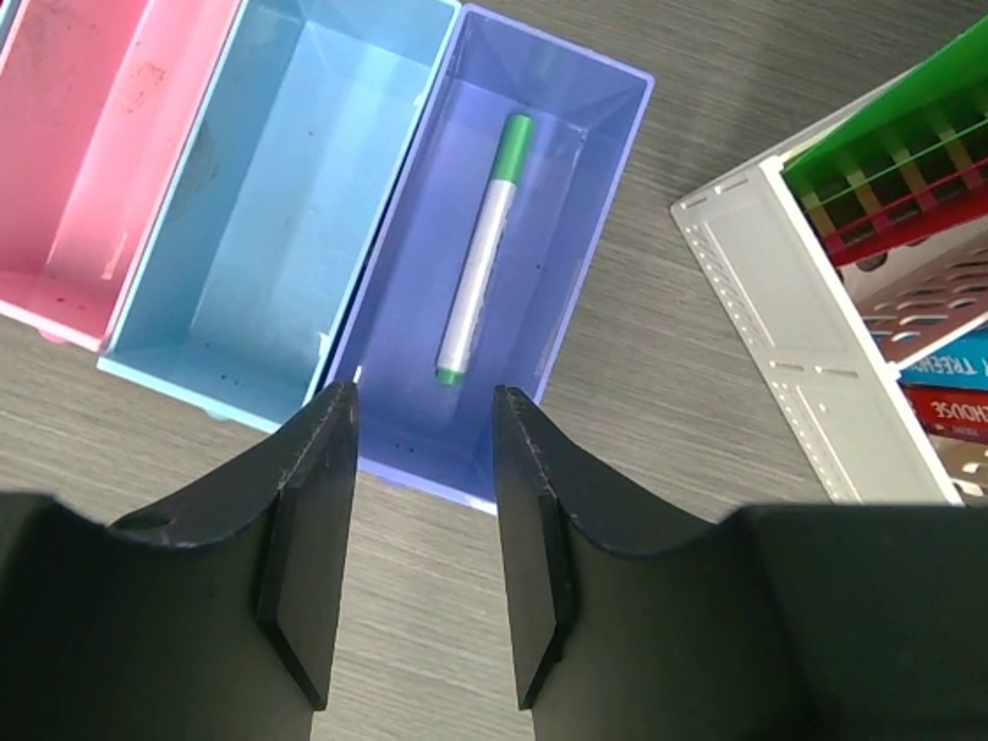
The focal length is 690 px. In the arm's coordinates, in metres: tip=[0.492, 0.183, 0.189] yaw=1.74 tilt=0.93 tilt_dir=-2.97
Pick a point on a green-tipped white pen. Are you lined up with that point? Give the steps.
Green-tipped white pen: pixel (516, 134)
Where the gripper would land if it went straight down: (426, 378)
Error right in the image ≈ 0.039 m
Error up in the image ≈ 0.107 m
Image right, in the arm's axes = (cos(yaw), sin(yaw)) = (cos(1.74), sin(1.74)) = (-0.168, 0.986)
Image up, in the arm's axes = (-sin(yaw), cos(yaw)) = (-0.986, -0.168)
Move = error right × image right + error up × image up = 0.039 × (-0.168, 0.986) + 0.107 × (-0.986, -0.168) = (-0.112, 0.020) m
New position = tip + move = (0.492, 0.183) + (-0.112, 0.020) = (0.380, 0.203) m
Length of the move = √((-0.112)² + 0.020²) = 0.114 m
Lined up (within 0.02 m)? 0.114 ≥ 0.02, so no
